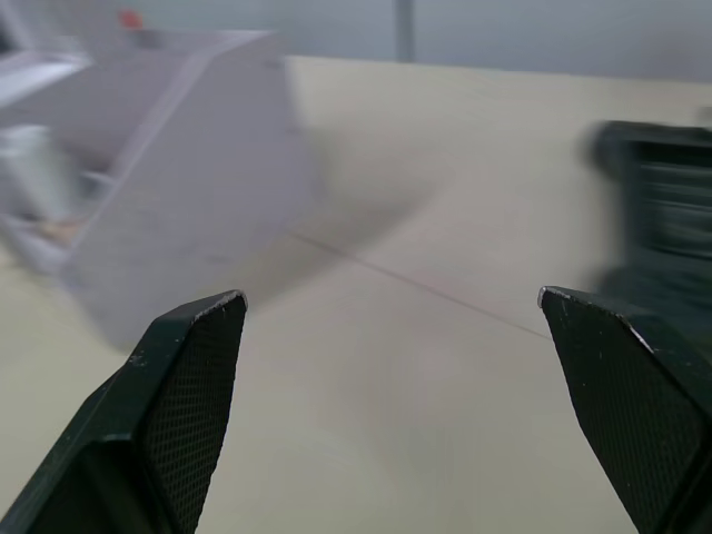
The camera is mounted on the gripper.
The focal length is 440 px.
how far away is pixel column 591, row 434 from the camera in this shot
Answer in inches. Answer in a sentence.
Pixel column 591, row 434 appears at a camera distance of 3.2 in.

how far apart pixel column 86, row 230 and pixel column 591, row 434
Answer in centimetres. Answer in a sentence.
Between pixel column 86, row 230 and pixel column 591, row 434, the distance is 24.7 cm.

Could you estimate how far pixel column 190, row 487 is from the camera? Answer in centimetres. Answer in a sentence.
From where the picture was taken, pixel column 190, row 487 is about 6.7 cm away.

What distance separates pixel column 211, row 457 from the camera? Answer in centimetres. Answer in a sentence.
Looking through the camera, pixel column 211, row 457 is about 7.5 cm away.

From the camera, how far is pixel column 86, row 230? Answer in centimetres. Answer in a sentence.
The range from the camera to pixel column 86, row 230 is 23.3 cm.

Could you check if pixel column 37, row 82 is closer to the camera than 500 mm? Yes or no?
Yes

